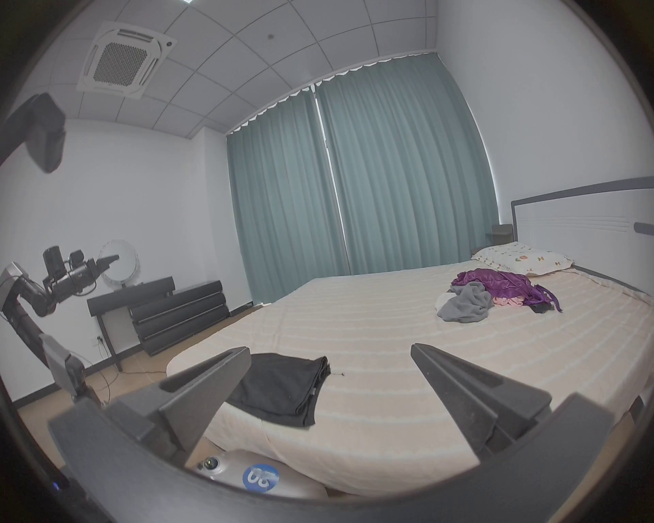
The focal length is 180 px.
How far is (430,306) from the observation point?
2.282 ft

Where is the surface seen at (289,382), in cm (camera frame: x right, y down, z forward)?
(-10.2, 32.7, 41.4)

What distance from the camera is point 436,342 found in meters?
0.459

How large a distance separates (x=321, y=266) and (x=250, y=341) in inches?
59.03

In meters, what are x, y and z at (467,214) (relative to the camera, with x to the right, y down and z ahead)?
(1.433, -0.476, 1.459)

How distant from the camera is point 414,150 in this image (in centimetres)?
150.1

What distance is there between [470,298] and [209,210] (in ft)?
9.252

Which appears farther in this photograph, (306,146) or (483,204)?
(306,146)

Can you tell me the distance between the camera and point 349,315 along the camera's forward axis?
2.604ft

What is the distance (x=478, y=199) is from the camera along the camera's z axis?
1.380 m

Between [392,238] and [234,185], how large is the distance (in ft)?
8.064

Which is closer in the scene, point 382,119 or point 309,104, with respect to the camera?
point 382,119

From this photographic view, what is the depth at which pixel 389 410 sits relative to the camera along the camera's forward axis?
11.17 inches

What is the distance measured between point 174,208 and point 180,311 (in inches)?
56.65

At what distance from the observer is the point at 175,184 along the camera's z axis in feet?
6.353

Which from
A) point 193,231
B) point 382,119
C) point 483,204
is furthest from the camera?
point 193,231

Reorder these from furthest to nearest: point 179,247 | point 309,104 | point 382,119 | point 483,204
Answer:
point 179,247 > point 309,104 > point 382,119 > point 483,204

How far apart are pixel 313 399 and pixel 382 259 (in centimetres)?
165.9

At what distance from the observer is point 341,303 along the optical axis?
97.7cm

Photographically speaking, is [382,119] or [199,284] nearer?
[382,119]

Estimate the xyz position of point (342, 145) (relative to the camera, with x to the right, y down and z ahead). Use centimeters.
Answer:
(17.8, -129.8, 175.1)

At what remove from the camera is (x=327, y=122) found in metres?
1.751

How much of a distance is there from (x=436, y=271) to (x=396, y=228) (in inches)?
27.17
